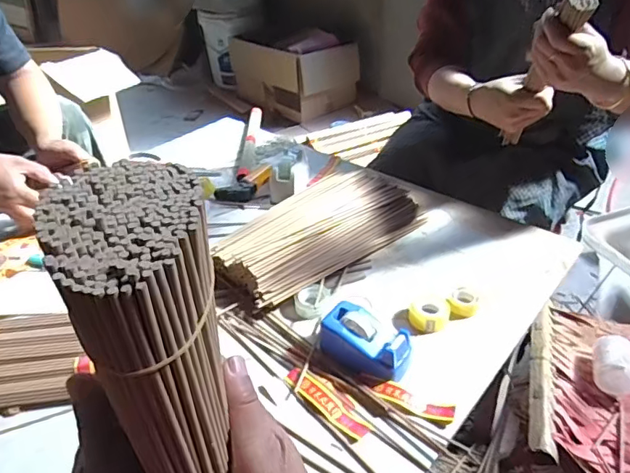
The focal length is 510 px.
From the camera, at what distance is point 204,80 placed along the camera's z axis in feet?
8.345

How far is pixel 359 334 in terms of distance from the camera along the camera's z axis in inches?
22.11

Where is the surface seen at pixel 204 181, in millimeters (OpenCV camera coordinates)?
(-192, -96, 879)

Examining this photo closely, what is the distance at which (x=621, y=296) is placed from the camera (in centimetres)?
95.2

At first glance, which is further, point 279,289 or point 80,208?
point 279,289

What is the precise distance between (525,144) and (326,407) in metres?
0.622

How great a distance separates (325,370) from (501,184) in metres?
0.506

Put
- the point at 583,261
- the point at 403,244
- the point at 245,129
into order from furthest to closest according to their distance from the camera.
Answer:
the point at 583,261 → the point at 245,129 → the point at 403,244

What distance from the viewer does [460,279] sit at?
0.674m

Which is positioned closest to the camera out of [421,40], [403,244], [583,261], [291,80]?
[403,244]

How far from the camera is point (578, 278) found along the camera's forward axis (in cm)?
130.3

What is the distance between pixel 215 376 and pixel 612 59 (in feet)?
1.952

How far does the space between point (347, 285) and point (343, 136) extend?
792 mm

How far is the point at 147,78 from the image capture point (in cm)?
250.9

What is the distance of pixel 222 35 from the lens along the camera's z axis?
229.1 cm

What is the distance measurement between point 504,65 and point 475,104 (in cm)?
18.7

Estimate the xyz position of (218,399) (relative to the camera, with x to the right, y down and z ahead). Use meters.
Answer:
(-0.051, 0.086, 0.268)

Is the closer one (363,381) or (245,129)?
(363,381)

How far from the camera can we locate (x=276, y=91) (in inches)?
85.17

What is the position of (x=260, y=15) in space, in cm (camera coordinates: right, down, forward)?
(-24.1, -98.6, 226.4)

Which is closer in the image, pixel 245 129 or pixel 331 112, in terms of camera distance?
pixel 245 129

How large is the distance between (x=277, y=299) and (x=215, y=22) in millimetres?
1983

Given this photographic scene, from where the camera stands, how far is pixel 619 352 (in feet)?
2.255
